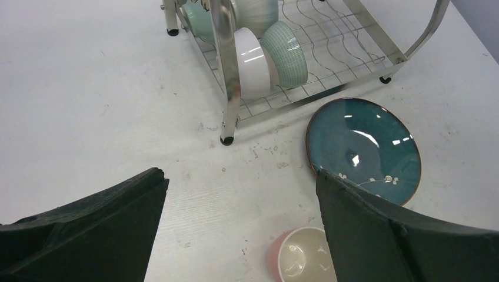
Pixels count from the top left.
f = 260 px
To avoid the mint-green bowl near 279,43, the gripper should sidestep left.
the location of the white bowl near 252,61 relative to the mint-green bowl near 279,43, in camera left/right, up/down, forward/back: 42 mm to the left, 37 mm down and 30 mm back
